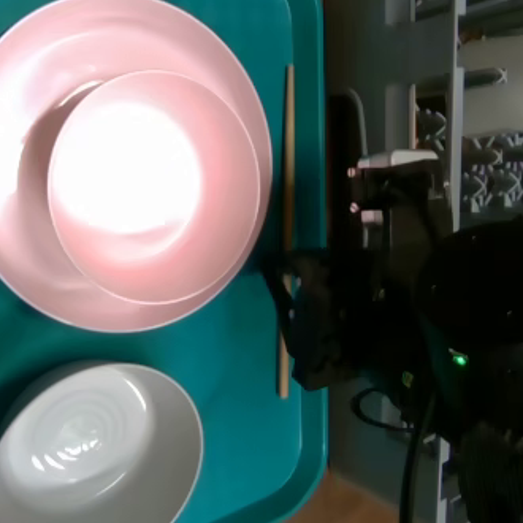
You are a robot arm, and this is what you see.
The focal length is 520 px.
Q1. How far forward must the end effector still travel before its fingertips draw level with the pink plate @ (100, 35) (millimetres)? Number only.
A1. 235

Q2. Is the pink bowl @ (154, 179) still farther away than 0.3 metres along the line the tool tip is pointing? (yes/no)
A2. No.

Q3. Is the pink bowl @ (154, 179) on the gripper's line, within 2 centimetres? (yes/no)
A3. No.

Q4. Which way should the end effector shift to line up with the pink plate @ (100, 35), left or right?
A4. left

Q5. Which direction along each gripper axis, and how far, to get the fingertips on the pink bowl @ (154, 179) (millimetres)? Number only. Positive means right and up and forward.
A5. [-38, -22, 228]

